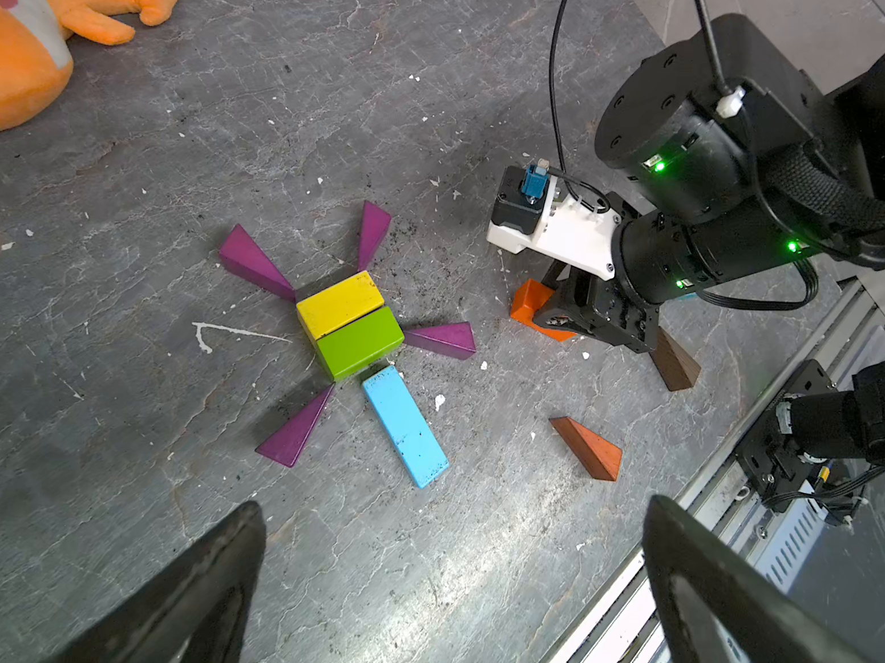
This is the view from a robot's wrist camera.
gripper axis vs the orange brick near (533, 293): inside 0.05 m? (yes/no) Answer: No
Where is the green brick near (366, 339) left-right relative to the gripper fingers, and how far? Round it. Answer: 0.07 m to the left
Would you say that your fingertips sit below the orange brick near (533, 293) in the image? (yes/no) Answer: Yes
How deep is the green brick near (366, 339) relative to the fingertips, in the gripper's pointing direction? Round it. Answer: 0.18 m
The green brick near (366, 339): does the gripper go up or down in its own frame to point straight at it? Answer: Down
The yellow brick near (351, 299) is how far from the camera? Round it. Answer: 0.29 m
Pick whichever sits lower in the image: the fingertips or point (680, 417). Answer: The fingertips
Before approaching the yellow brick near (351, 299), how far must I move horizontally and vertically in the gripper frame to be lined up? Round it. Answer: 0.08 m to the left, 0.04 m down
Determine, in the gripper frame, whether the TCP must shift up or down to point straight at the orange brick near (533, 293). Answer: Down
